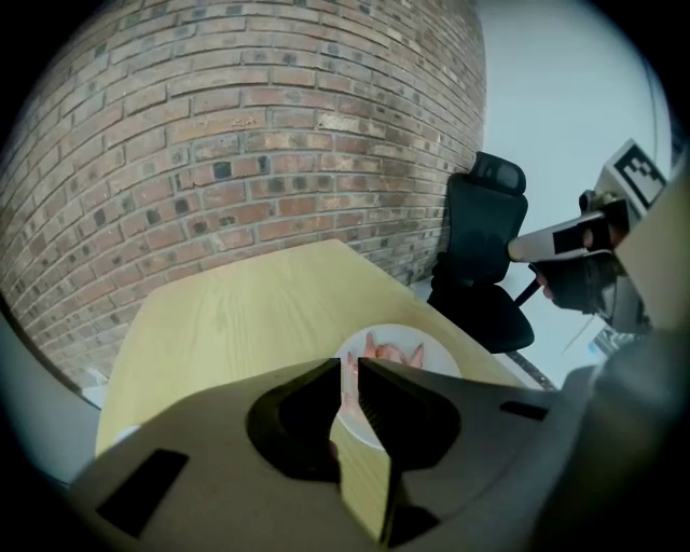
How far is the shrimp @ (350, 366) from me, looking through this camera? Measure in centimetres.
Roughly 17.9 cm
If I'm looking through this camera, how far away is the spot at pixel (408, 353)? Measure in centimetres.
Roughly 19.1 cm
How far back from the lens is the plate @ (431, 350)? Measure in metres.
Roughly 0.188 m
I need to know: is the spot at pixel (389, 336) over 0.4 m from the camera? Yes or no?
No
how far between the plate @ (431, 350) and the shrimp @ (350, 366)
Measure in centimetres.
Roughly 10.6 cm
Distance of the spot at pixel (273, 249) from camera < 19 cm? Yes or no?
No
